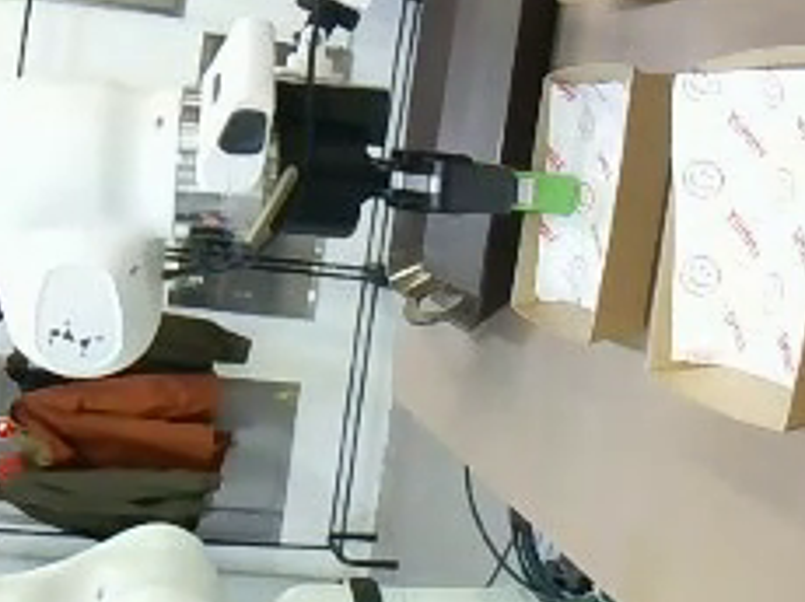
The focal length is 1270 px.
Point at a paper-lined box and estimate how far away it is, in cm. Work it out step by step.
Location: (603, 127)
Edges: (576, 341), (617, 64)
Span in the image = sqrt((617 - 576)^2 + (341 - 64)^2) = 280 px
Real span: about 15.4 cm
Depth = focal length * real span / span in the image = 1270 * 15.4 / 280 = 69.8 cm
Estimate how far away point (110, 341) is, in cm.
67.6
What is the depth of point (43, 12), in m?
4.113
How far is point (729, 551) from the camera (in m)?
0.548
